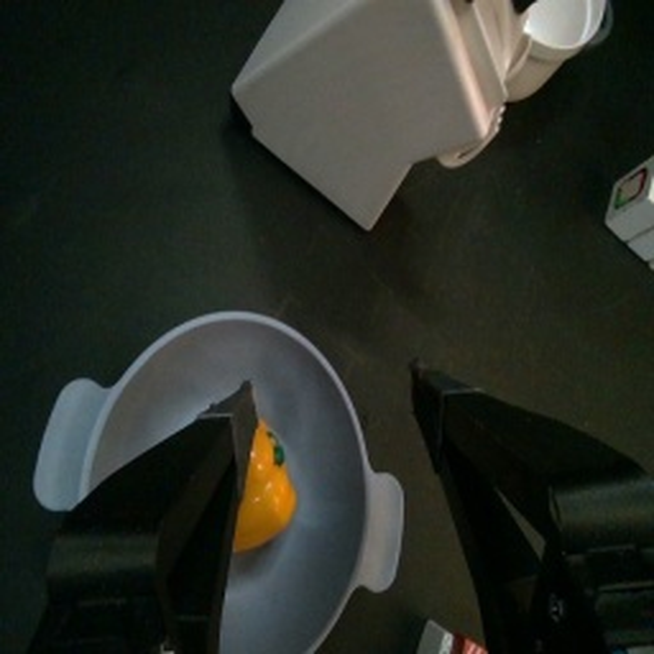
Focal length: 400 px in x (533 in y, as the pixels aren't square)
the white knife block near 356,93 ↔ the bowl near 154,410 distance ... 154 millimeters
distance from pixel 558,177 to the worktop near 154,205 ... 305 millimeters
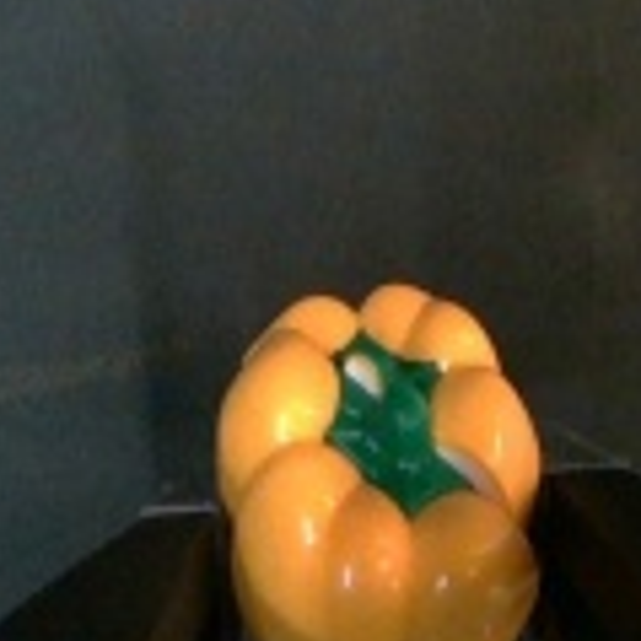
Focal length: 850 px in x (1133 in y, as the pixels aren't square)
pixel 336,255 ↔ pixel 169,476 distance ... 55 millimeters
distance from pixel 207,29 to pixel 13,546 ... 99 millimeters
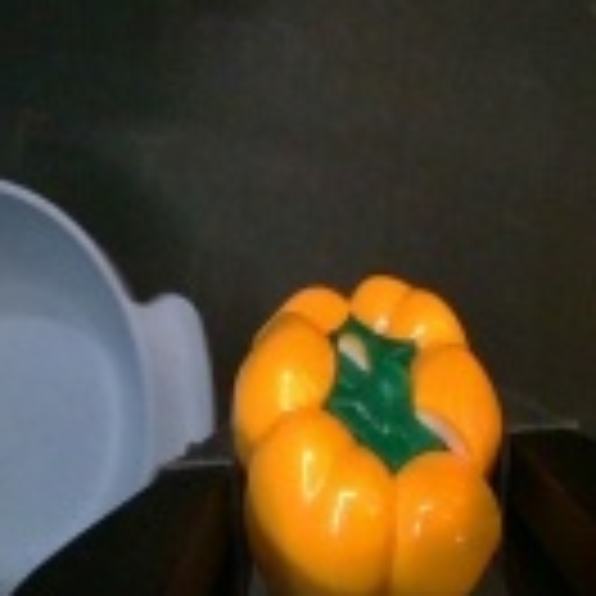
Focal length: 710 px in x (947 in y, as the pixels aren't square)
pixel 133,60 ↔ pixel 453,268 distance ... 141 millimeters
distance from pixel 557,11 to pixel 426,178 ... 73 millimeters
